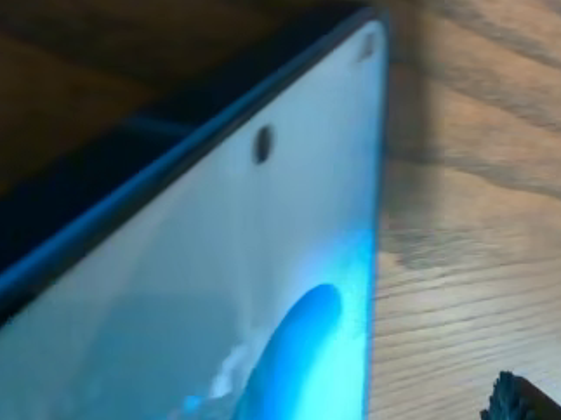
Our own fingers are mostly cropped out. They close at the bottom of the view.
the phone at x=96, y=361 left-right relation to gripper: Left
